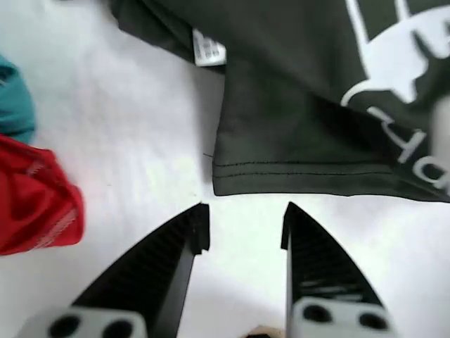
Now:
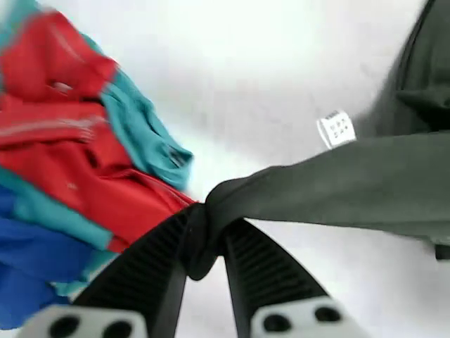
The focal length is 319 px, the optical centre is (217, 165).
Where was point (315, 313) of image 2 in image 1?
on the gripper
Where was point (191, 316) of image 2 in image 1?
hidden
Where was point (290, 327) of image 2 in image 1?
on the gripper
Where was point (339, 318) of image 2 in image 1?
on the gripper
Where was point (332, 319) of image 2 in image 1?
on the gripper
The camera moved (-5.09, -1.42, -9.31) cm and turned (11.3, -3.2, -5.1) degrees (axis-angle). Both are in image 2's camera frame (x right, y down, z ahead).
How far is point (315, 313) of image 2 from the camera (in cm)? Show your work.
In image 1: it moves with the camera, so can't triangulate
Depth ≈ 7.7 cm
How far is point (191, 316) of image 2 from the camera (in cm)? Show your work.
In image 1: hidden, so can't triangulate
Depth ≈ 28.6 cm
